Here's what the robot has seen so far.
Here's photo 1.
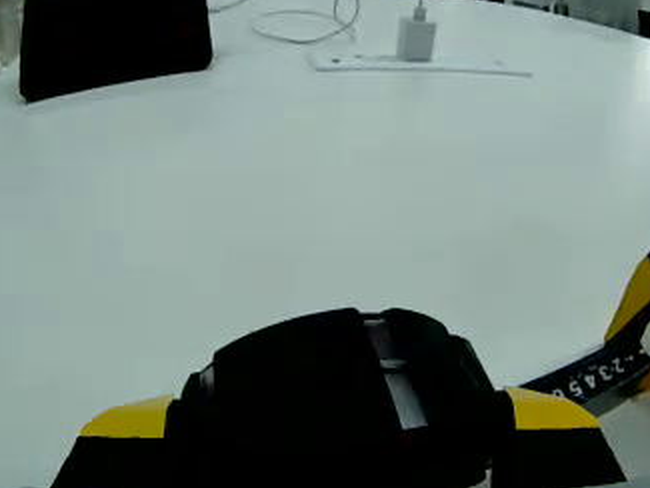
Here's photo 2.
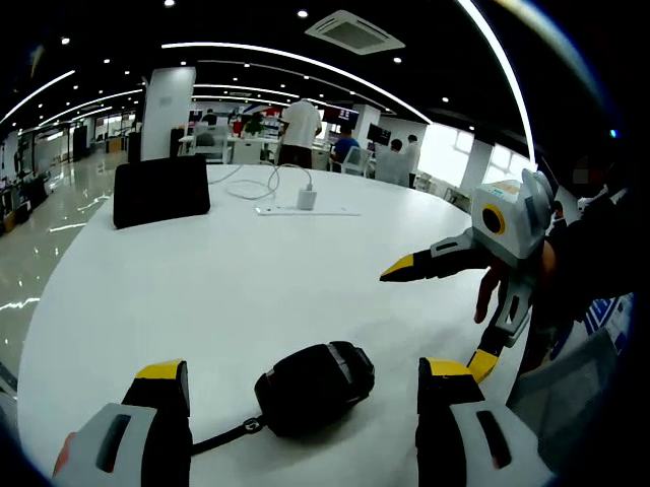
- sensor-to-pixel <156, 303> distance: 21.3 cm
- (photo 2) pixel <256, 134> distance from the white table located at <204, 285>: 368.5 cm
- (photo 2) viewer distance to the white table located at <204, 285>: 26.3 cm
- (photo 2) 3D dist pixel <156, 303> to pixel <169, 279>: 4.9 cm
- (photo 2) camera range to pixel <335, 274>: 34.8 cm
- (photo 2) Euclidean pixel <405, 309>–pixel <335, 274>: 12.7 cm
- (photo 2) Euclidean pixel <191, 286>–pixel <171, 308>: 4.6 cm
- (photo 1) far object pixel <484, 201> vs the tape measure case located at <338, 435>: Pixel <484, 201>
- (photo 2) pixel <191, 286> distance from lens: 25.5 cm
